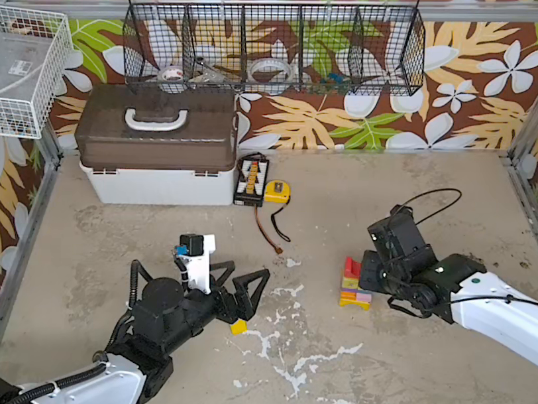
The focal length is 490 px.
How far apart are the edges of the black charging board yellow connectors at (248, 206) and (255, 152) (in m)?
0.152
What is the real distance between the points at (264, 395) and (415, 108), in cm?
74.4
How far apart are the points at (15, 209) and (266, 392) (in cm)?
69.0
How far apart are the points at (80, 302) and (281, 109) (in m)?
0.623
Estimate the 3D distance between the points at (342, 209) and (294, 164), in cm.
18.7
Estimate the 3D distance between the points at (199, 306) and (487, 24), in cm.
80.6
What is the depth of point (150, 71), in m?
0.996
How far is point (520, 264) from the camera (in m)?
1.028
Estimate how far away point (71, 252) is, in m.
1.056
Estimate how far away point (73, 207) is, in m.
1.119
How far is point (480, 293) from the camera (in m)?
0.575
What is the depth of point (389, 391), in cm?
86.5
